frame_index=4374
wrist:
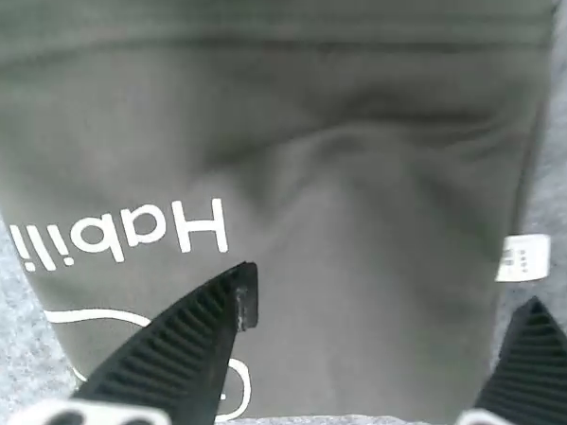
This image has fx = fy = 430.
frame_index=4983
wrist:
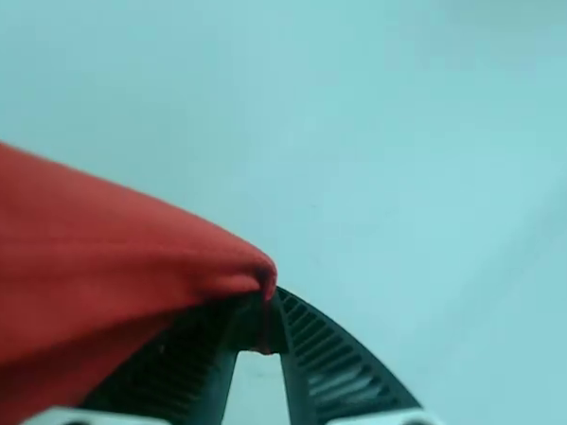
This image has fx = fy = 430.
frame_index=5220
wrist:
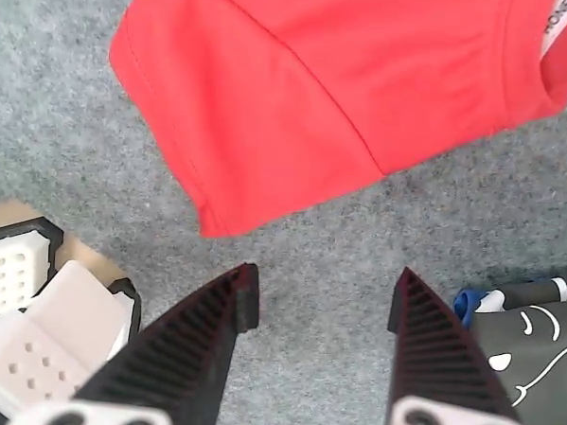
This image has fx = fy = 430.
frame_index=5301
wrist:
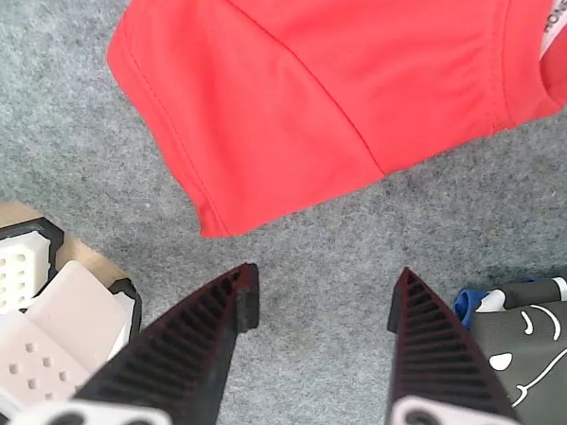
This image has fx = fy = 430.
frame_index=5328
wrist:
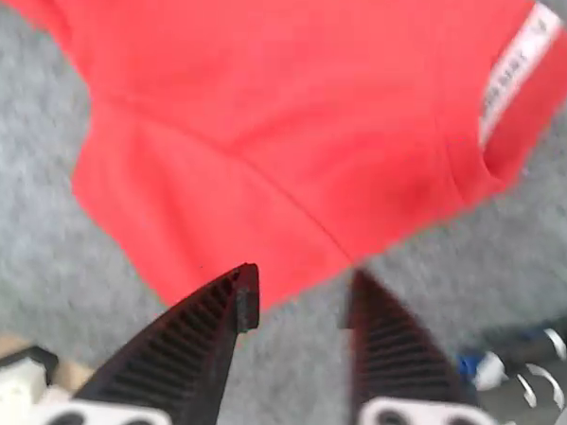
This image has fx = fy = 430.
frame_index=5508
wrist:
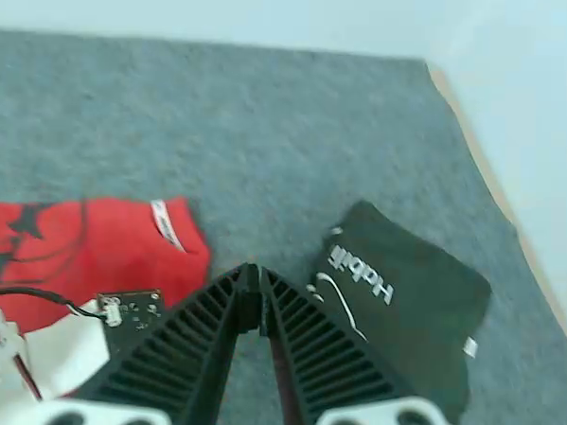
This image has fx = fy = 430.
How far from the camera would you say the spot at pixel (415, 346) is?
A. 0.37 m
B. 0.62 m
A

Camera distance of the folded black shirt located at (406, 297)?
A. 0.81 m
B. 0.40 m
B

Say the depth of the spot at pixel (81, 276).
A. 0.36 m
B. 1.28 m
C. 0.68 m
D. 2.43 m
A

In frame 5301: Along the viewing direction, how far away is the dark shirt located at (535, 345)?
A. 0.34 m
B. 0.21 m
B

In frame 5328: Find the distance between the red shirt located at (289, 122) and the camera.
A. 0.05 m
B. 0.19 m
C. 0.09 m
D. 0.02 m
B

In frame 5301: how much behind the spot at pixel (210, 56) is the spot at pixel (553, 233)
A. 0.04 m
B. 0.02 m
A

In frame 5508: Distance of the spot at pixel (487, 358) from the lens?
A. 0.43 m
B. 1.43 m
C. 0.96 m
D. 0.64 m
A

